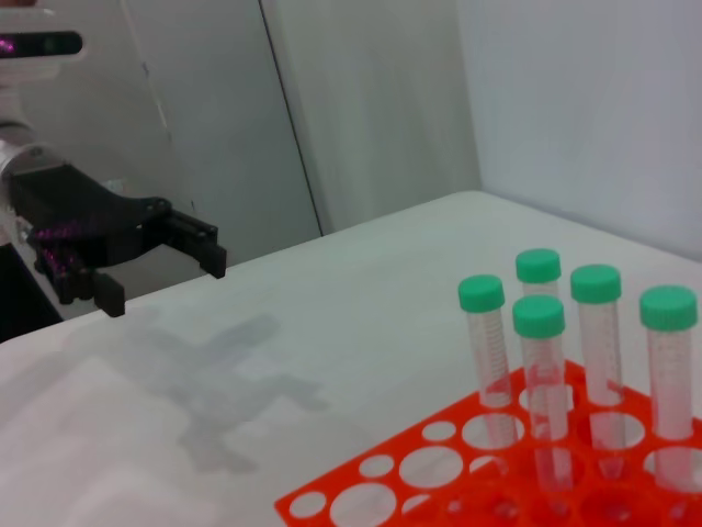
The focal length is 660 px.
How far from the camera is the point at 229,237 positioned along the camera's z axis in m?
2.212

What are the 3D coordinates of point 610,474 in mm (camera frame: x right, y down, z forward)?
(109, 91, 291)

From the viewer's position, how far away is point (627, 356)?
1.503 ft

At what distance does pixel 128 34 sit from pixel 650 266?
1.793 metres

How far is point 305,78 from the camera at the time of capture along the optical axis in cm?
181.7

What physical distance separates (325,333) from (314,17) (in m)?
1.191

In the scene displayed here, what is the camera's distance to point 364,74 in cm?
142.4

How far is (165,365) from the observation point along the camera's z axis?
0.610 meters

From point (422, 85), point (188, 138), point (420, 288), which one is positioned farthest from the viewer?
point (188, 138)

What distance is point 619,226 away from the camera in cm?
62.9

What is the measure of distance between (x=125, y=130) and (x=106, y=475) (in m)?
1.743

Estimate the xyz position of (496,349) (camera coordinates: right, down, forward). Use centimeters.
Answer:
(6.3, 3.9, 30.6)

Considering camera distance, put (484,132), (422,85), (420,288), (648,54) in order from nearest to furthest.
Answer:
(648,54)
(420,288)
(484,132)
(422,85)

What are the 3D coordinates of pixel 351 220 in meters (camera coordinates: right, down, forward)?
(-0.019, -0.127, 1.869)

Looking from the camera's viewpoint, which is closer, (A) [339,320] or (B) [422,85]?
(A) [339,320]

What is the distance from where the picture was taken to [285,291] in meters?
0.707

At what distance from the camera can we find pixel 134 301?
77.2cm

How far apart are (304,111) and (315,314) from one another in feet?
4.583

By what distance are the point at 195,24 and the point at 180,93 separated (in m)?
0.206

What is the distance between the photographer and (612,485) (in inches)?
11.02

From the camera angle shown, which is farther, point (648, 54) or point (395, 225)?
point (395, 225)

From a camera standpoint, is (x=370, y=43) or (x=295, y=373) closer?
(x=295, y=373)

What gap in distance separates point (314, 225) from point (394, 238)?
1.487m
